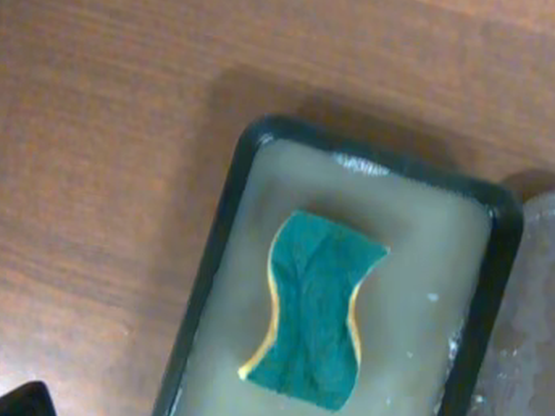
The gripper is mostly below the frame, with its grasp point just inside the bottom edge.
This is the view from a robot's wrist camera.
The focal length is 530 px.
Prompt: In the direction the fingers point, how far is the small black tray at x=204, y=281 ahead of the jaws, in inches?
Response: 9.1 in

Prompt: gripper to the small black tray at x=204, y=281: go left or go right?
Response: left

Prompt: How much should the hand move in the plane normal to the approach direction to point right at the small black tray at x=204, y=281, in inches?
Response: 3.0 in to the left; 4.7 in down

